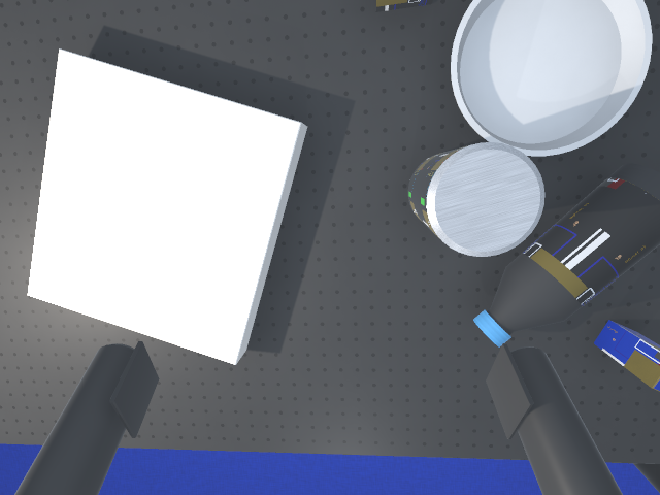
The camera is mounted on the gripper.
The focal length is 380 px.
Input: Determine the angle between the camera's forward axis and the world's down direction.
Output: roughly 13°
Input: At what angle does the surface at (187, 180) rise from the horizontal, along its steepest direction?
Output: roughly 0°
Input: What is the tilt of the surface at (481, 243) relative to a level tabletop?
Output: roughly 0°
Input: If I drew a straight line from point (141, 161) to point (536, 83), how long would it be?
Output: roughly 333 millimetres
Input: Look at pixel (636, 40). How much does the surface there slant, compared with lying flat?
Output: roughly 71°
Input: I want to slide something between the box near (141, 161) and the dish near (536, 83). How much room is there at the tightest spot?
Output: roughly 121 millimetres
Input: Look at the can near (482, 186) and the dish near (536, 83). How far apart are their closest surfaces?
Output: roughly 15 millimetres
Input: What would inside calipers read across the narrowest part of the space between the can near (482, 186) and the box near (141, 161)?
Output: roughly 100 millimetres
